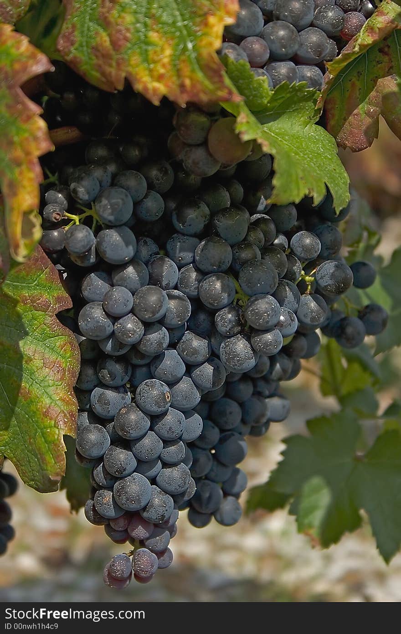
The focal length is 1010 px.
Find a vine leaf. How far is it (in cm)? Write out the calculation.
Pixel: (289, 137)
Opposite edges: (228, 59), (339, 209)
Span in pixels = √((339 − 228)² + (209 − 59)²) = 187 px
True span ≈ 8.2 cm
Distance from the camera = focal length × true span / span in pixels = 1010 × 8.2 / 187 = 44.3 cm
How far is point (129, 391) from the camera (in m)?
0.484
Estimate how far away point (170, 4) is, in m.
0.412
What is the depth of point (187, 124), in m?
0.434
